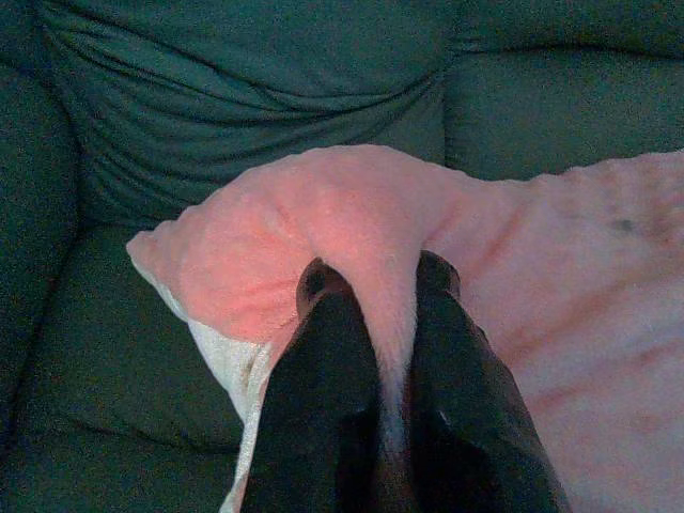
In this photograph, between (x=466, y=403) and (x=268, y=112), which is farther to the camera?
(x=268, y=112)

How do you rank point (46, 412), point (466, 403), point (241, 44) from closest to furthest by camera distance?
point (466, 403) < point (46, 412) < point (241, 44)

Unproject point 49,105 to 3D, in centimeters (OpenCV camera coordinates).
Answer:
(-31.5, -16.1, 45.7)

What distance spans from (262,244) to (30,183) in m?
0.40

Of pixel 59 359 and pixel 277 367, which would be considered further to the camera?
pixel 59 359

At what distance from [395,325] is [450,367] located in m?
0.01

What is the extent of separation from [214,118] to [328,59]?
14.4 cm

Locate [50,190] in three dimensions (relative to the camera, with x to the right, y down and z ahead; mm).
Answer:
(-303, -68, 440)

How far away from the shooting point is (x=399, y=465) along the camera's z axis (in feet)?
0.20

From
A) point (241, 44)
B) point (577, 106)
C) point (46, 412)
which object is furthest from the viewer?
point (577, 106)

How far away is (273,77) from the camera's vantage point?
1.548 ft

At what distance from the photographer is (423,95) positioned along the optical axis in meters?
0.59

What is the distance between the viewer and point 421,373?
6.0 cm

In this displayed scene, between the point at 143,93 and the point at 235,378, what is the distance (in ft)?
1.37

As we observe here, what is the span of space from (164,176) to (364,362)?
19.11 inches

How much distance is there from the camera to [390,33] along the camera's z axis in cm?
51.0

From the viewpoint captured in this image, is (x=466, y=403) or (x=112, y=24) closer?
(x=466, y=403)

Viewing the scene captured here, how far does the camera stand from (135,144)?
467 mm

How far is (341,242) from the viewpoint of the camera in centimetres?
8.3

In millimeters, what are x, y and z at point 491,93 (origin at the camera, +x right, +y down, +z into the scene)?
(210, -237, 628)

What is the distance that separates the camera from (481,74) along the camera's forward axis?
619mm

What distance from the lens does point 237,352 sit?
0.12m

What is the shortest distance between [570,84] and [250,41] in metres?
0.49
